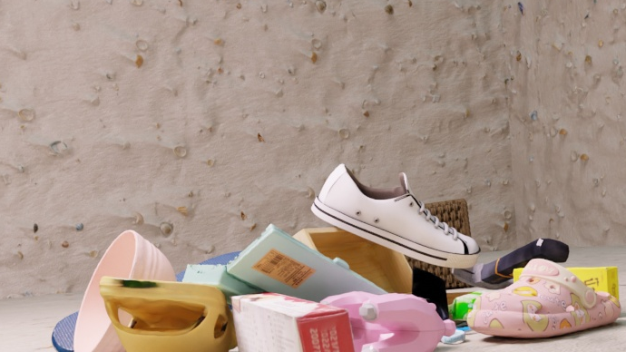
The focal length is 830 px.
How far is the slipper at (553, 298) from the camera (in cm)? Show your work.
Edges: (469, 311), (621, 311)
True size parallel to the image plane ≈ 16.4 cm
Apparent size = 621 - 469 = 152 px
Depth = focal length · true size / apparent size = 830 · 16.4 / 152 = 89.6 cm
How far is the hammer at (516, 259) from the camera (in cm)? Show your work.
Edges: (464, 282), (567, 245)
True size parallel to the image plane ≈ 15.7 cm
Apparent size = √((567 - 464)² + (282 - 245)²) = 109 px
Depth = focal length · true size / apparent size = 830 · 15.7 / 109 = 119.6 cm
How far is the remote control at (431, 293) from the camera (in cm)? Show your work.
Edges: (414, 268), (448, 318)
True size parallel to the image plane ≈ 7.4 cm
Apparent size = √((448 - 414)² + (318 - 268)²) = 60 px
Depth = focal length · true size / apparent size = 830 · 7.4 / 60 = 102.4 cm
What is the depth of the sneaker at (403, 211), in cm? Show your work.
Edges: (321, 186), (479, 250)
True size parallel to the image plane ≈ 23.8 cm
Apparent size = √((479 - 321)² + (250 - 186)²) = 170 px
Depth = focal length · true size / apparent size = 830 · 23.8 / 170 = 116.2 cm
